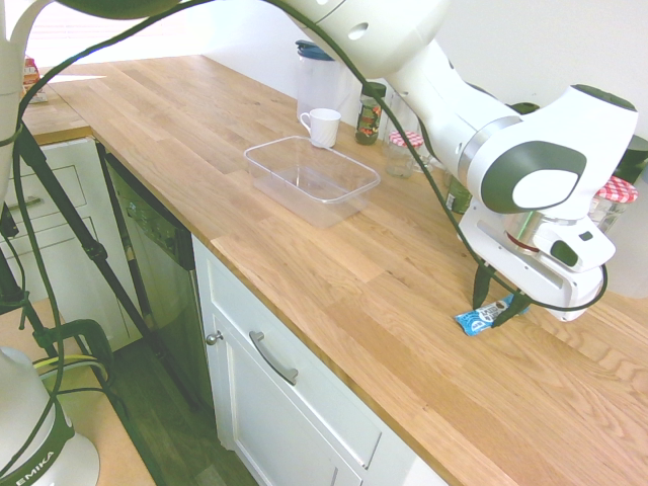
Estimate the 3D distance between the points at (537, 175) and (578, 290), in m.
0.17
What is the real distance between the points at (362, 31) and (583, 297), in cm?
39.3
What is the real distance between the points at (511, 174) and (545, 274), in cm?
18.6
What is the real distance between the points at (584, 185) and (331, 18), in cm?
32.9
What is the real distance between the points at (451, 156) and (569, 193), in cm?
12.5
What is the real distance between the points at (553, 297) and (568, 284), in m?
0.03
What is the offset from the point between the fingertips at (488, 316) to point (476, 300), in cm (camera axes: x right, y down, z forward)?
-1.9, -2.5, 0.0
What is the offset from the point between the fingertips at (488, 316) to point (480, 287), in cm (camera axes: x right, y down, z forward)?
-1.8, -4.8, -1.5
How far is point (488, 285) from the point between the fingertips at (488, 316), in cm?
5.4
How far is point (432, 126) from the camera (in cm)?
46.4
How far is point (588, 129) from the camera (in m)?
0.38
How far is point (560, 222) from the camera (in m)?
0.45
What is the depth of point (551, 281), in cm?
49.0
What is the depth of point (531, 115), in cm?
39.7
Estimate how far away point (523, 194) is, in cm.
39.0
